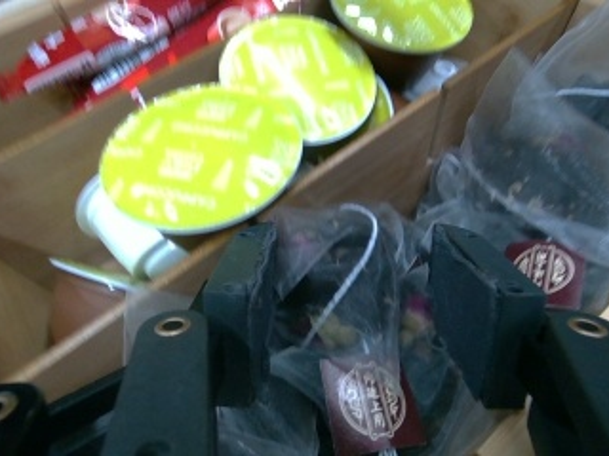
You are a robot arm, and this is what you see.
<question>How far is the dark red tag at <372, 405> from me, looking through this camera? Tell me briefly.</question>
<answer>0.087 m from the camera.</answer>
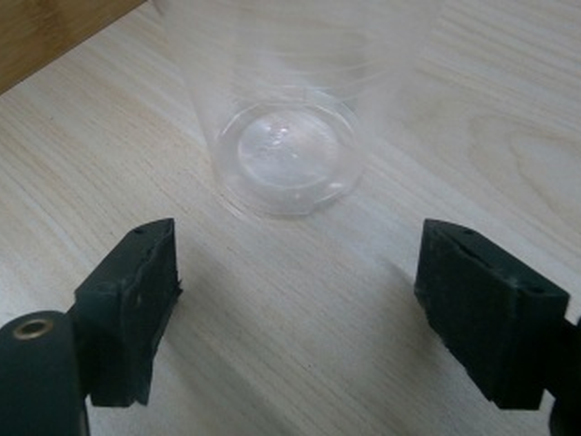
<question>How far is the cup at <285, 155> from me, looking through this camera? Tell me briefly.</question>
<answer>0.125 m from the camera.</answer>
